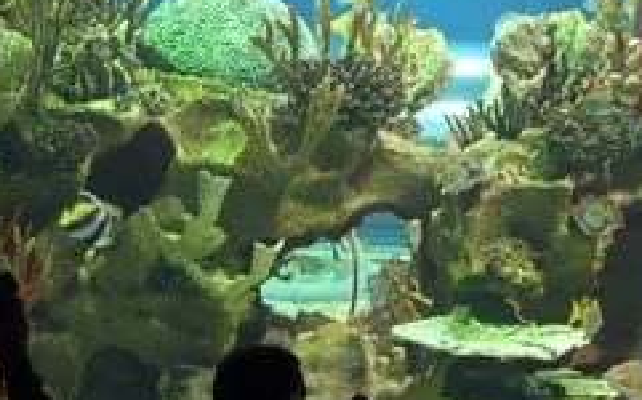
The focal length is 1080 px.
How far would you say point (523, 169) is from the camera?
778 centimetres

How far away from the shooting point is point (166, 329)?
24.6 feet

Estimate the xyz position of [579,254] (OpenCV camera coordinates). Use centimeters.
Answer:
(180, 39, 762)

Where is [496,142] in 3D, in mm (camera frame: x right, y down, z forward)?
(1290, -412, 8084)

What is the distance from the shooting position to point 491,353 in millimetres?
6736

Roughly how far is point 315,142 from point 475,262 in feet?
4.59

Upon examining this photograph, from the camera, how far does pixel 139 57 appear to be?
853cm

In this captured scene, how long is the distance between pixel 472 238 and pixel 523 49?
6.39 feet

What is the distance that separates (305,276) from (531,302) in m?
6.76

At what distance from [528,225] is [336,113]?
157cm

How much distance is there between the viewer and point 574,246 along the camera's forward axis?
7.62m

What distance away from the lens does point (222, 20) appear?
8735 mm

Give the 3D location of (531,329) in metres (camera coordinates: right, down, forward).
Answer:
(1.39, 0.86, 7.15)

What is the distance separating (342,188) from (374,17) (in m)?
1.52

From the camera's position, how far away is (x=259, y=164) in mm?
7717

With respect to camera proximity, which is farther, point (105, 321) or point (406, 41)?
point (406, 41)

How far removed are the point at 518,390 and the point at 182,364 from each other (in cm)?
233

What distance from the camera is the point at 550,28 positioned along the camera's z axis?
8917mm

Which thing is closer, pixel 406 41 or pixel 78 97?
pixel 78 97

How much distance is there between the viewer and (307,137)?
7684mm
